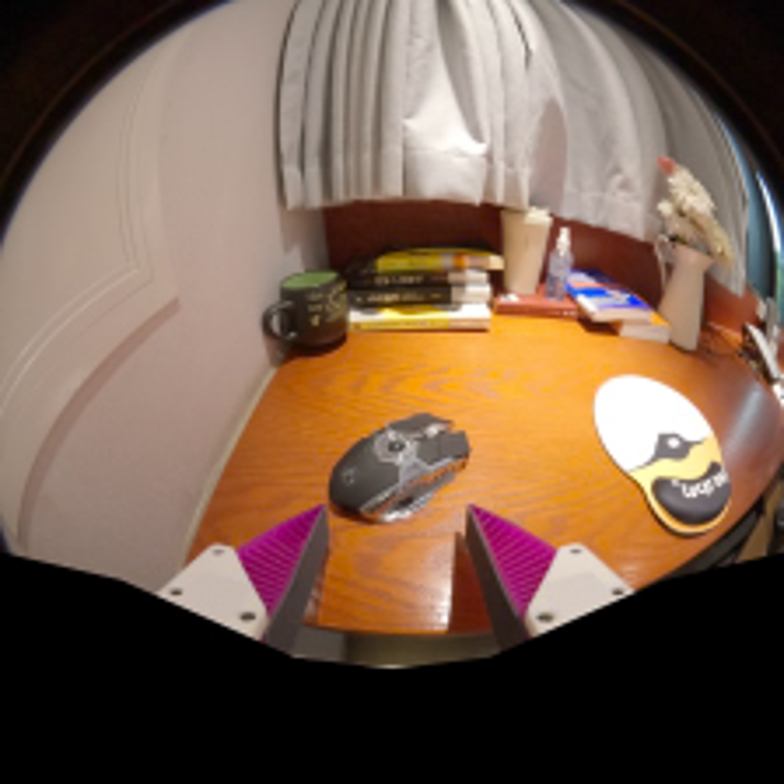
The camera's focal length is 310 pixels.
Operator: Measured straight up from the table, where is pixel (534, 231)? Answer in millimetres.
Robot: Its height is 148 mm.
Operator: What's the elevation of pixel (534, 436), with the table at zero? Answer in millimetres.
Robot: It's 0 mm up.
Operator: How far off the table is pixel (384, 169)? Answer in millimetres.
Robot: It's 238 mm up.
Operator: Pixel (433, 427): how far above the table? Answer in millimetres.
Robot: It's 31 mm up.
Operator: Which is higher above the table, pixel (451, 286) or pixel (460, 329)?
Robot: Pixel (451, 286) is higher.
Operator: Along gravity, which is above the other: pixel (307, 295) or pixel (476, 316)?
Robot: It's pixel (307, 295).
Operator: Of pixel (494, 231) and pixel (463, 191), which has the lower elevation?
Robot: It's pixel (494, 231).
